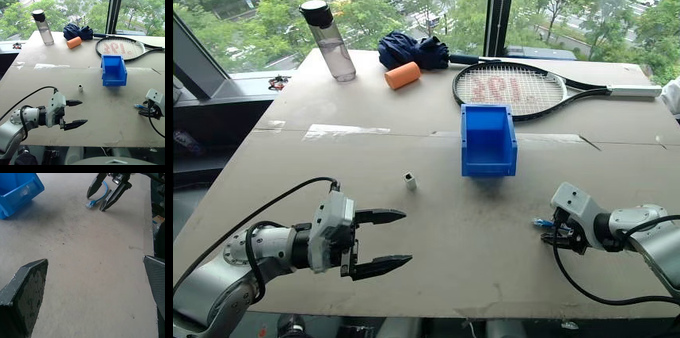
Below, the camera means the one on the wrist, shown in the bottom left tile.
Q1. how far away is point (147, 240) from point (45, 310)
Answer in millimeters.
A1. 229 millimeters.

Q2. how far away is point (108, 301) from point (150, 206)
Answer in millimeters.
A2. 329 millimeters.

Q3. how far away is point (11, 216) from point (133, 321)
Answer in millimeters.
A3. 263 millimeters.

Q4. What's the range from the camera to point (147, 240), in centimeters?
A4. 27.1 centimeters.

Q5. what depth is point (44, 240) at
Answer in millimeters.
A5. 225 millimeters.

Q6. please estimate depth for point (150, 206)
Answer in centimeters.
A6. 38.0 centimeters.

